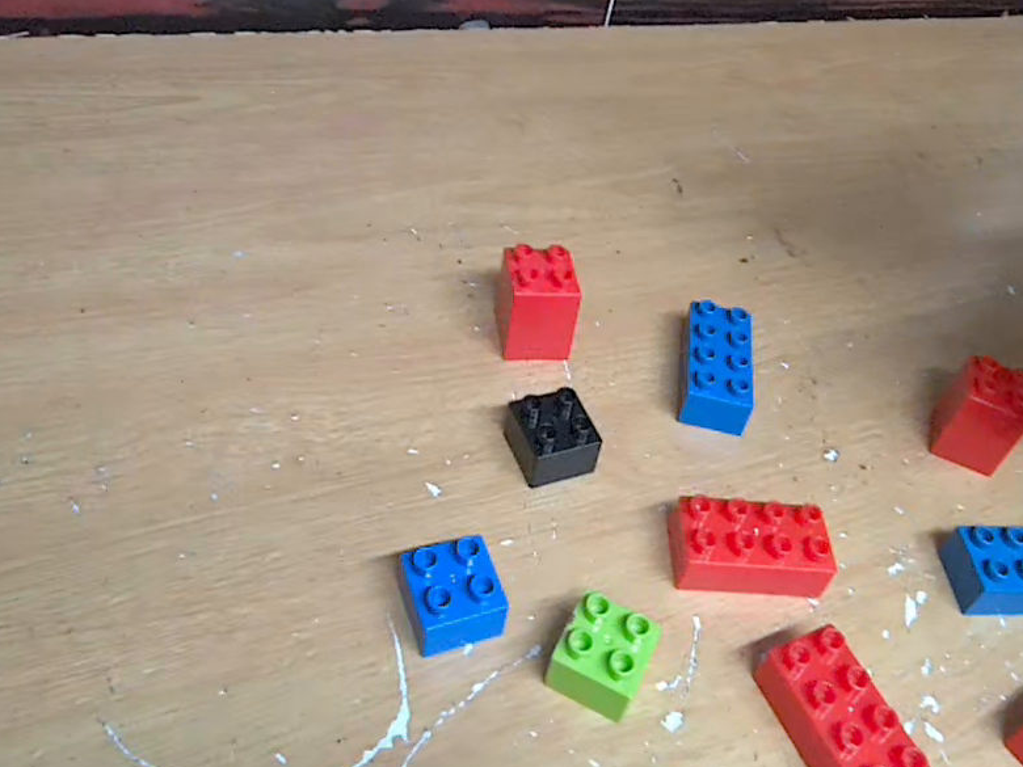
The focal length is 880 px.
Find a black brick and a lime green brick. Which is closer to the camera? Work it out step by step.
Black brick: pixel (555, 435), depth ≈ 36.7 cm
Lime green brick: pixel (603, 654), depth ≈ 31.4 cm
Comparison: 31.4 < 36.7
Closer to the camera: lime green brick
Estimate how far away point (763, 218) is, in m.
0.530
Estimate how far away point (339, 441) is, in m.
0.371
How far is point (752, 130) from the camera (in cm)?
59.1
